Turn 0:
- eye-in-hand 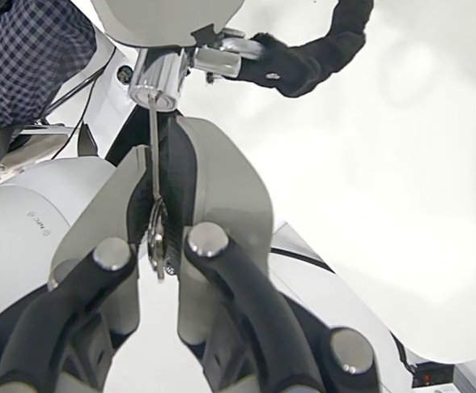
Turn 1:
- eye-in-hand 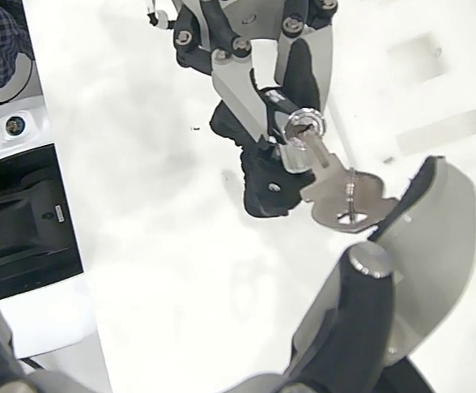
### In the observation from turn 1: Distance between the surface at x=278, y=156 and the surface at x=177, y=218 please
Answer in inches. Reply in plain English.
About 13.2 inches.

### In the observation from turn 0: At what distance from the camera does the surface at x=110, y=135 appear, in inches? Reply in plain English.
The depth is 39.0 inches.

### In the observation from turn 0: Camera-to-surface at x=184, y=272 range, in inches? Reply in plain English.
It's 3.4 inches away.

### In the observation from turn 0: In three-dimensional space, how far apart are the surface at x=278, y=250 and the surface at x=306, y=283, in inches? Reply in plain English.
That's roughly 8.1 inches.

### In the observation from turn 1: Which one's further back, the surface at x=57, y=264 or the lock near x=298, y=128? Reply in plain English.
It's the surface at x=57, y=264.

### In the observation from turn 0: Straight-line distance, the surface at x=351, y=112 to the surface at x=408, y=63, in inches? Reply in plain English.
I get 3.0 inches.

